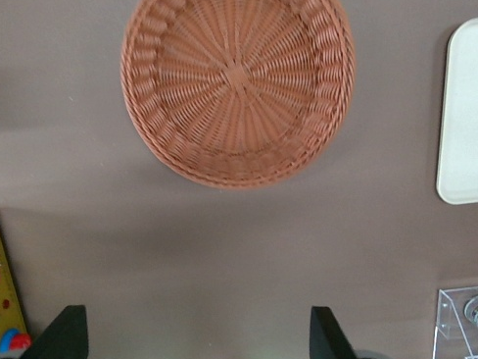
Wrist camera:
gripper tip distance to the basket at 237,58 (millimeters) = 413
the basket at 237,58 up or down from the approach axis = up
